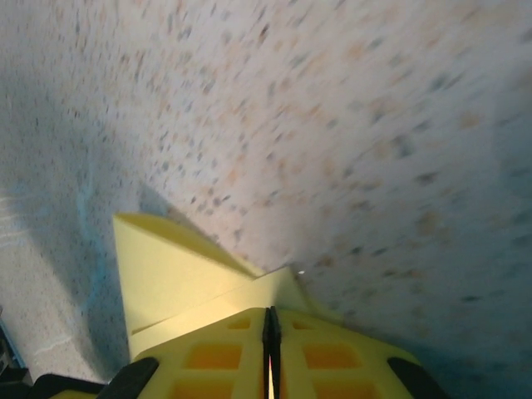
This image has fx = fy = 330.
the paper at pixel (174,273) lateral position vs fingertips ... left 1.4 in
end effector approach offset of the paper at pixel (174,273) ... 1.0 in
